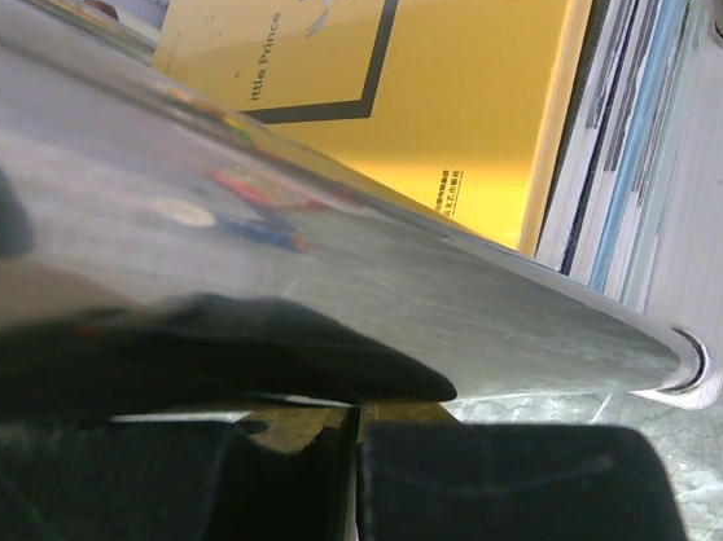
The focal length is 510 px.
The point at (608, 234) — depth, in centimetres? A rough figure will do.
16 cm

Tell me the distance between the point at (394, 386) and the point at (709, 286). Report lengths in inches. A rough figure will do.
8 in

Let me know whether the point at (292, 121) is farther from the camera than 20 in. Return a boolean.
false

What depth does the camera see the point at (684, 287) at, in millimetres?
222 mm

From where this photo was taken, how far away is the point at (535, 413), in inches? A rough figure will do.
13 in

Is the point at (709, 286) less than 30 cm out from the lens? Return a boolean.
true

